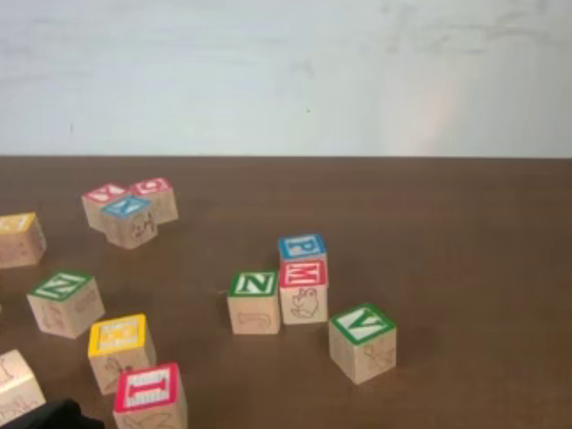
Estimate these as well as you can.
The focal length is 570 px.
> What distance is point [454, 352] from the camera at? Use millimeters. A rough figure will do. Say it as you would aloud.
three hundred forty-six millimetres
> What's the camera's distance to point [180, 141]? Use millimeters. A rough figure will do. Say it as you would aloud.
six hundred fifty-eight millimetres
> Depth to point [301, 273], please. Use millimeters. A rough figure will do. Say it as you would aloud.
three hundred eighty-four millimetres
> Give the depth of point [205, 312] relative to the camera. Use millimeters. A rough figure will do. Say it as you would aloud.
four hundred eight millimetres
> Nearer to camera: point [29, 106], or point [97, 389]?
point [97, 389]
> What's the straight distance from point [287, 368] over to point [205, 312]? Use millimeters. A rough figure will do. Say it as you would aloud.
eighty-five millimetres
